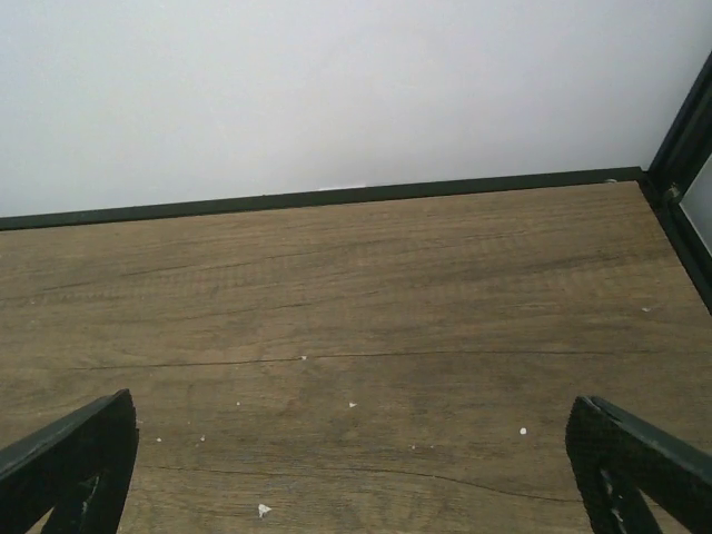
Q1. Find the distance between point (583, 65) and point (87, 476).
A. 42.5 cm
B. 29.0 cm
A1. A

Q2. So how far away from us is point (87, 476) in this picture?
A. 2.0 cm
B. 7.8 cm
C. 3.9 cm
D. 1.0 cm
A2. B

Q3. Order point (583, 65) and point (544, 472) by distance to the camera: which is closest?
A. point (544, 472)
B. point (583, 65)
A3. A

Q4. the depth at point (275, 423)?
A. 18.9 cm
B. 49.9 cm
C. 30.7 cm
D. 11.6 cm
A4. C

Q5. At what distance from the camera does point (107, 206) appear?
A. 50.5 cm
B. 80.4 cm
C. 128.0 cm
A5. A

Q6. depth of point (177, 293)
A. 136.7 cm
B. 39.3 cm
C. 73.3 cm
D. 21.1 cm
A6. B

